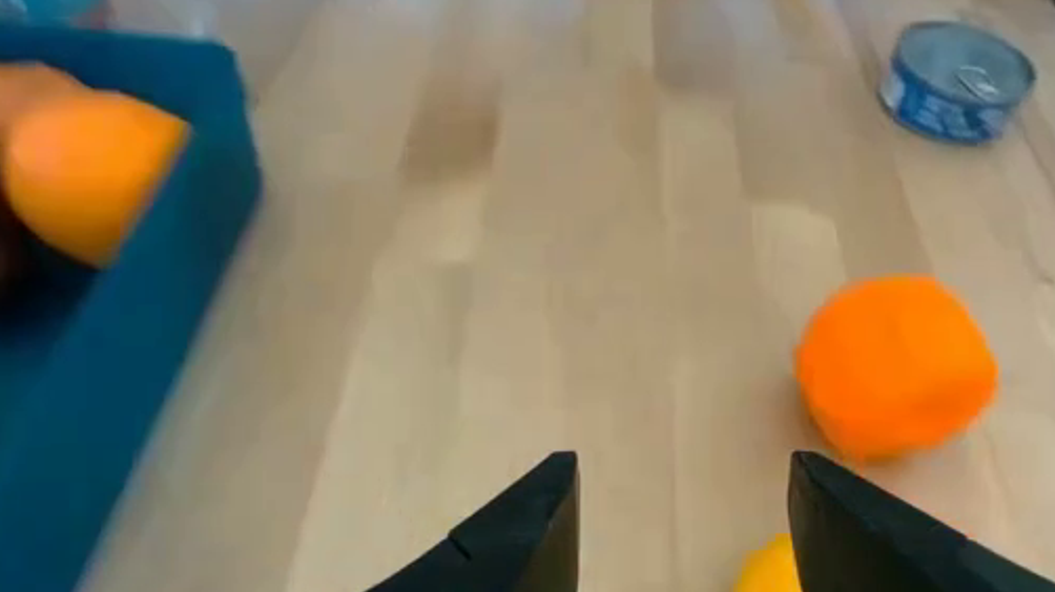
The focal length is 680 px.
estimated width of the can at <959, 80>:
8.1 cm
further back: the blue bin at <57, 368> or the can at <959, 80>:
The can
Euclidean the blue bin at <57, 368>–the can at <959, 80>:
46.9 cm
